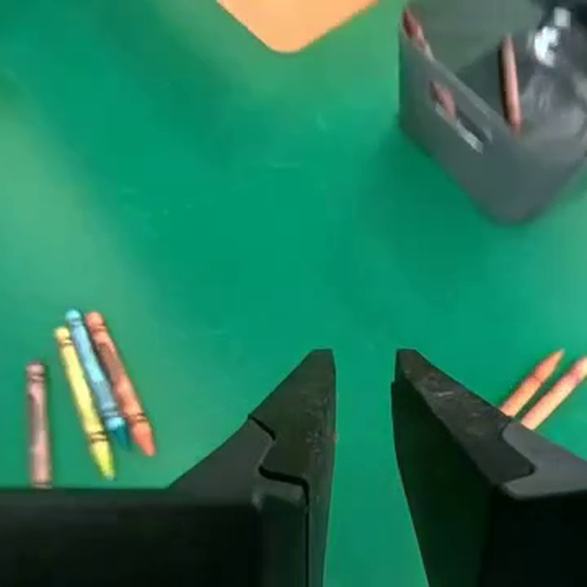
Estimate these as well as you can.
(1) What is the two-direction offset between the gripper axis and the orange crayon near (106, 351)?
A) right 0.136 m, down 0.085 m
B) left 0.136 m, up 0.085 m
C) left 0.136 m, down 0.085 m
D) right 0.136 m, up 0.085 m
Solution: C) left 0.136 m, down 0.085 m
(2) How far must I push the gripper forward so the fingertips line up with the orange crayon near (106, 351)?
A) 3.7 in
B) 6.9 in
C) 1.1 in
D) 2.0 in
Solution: B) 6.9 in
